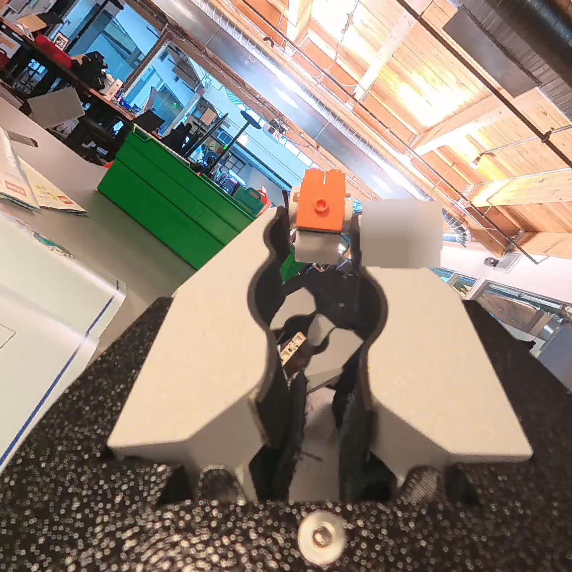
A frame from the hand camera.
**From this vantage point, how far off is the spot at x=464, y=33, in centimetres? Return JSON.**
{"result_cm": 237.4}

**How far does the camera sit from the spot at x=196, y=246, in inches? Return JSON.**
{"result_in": 21.3}

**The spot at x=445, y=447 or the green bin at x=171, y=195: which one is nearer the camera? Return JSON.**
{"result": "spot at x=445, y=447"}

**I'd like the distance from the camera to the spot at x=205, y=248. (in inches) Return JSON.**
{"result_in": 21.2}

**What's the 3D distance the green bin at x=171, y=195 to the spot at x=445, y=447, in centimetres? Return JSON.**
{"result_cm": 52.5}

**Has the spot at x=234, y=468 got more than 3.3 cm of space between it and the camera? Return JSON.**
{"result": true}

